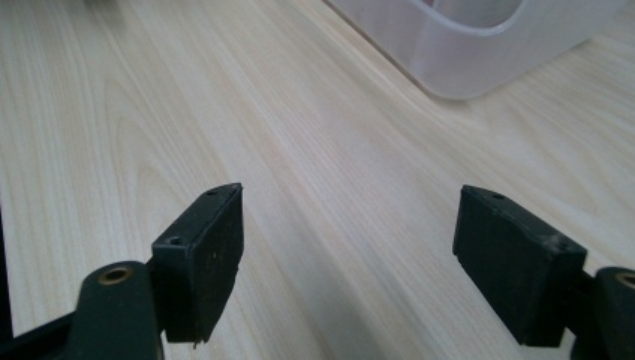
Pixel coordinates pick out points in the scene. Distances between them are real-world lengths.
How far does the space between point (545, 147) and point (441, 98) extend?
5.9 centimetres

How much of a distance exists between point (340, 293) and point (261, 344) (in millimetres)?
37

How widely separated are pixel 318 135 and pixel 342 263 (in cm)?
7.1

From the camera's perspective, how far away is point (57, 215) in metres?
0.16

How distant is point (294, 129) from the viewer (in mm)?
181

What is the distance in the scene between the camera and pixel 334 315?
0.13 metres

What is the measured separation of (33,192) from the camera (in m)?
0.17

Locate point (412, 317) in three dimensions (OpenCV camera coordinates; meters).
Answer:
(0.037, 0.054, 0.127)

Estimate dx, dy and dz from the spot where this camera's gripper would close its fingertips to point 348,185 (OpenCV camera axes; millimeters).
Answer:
(6, -4, 48)

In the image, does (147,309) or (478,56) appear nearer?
(147,309)

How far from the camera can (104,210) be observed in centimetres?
16.0

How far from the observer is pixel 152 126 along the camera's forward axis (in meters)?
0.19

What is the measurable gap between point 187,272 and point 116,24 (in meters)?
0.26

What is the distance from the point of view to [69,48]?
23.4cm

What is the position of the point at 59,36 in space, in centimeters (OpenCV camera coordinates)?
(-19.4, -10.7, 24.3)

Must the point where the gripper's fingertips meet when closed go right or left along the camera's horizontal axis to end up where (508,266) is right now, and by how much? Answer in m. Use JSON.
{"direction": "right", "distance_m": 0.036}

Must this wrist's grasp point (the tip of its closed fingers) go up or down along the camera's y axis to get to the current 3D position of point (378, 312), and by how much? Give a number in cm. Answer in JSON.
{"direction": "down", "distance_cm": 4.6}

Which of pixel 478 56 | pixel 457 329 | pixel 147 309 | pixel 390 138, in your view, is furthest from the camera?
pixel 390 138

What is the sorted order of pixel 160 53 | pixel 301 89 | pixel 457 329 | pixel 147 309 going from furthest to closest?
pixel 160 53, pixel 301 89, pixel 457 329, pixel 147 309

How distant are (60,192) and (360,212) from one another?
15.4 centimetres

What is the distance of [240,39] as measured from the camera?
0.745 ft

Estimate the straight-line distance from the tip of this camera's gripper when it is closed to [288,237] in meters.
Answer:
0.05

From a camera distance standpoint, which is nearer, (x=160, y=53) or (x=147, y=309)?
(x=147, y=309)

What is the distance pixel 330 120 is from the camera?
0.18 m

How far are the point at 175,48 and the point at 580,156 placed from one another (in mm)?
252

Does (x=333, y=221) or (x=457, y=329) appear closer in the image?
(x=457, y=329)

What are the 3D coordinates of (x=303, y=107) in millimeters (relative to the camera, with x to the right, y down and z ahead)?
(-8, -42, 190)
